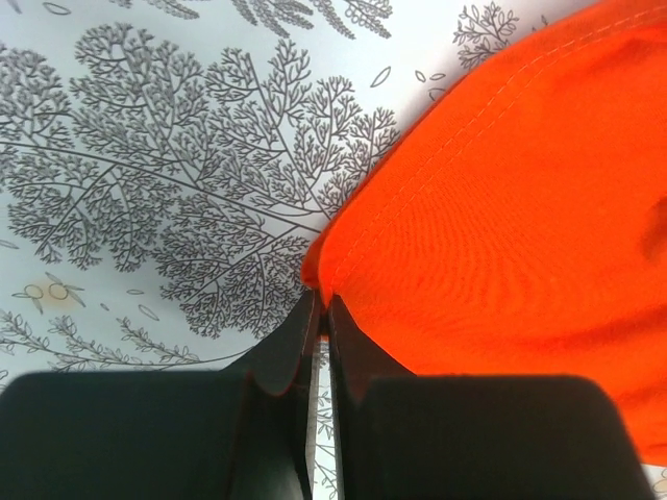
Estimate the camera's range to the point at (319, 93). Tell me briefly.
The camera is 12 cm from the point at (319, 93).
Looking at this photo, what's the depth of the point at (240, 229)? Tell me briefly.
Maybe 14 cm.
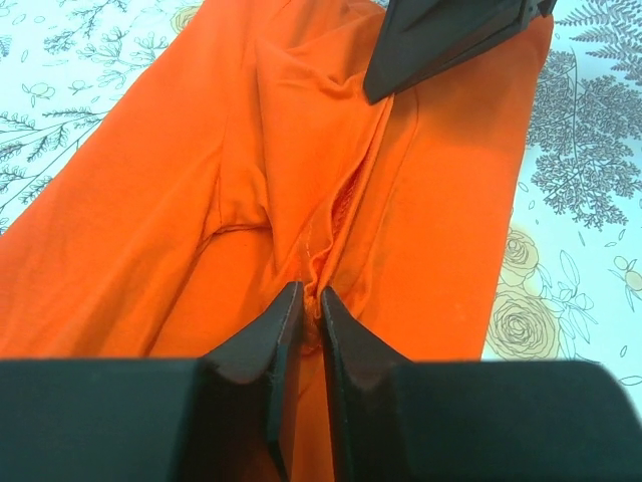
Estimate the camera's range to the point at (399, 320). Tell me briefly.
The camera is 18 cm from the point at (399, 320).
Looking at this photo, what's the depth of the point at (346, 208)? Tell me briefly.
Maybe 18 cm.
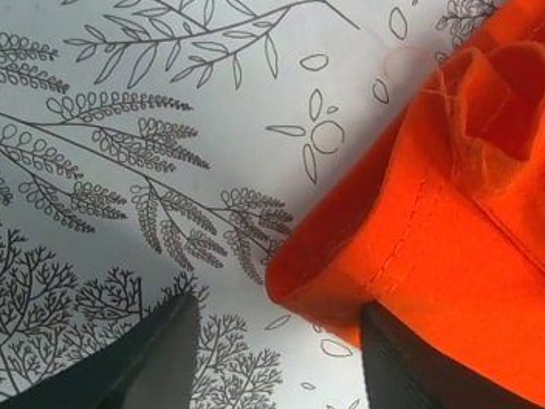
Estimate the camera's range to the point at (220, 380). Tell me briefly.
The camera is 16 cm from the point at (220, 380).
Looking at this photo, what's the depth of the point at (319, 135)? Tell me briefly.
Maybe 14 cm.
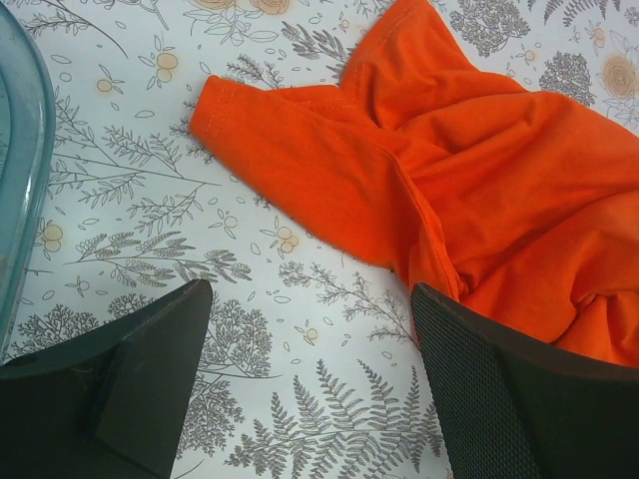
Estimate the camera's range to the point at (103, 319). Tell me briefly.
The camera is 24 cm from the point at (103, 319).
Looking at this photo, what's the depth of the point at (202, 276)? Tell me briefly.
Maybe 25 cm.
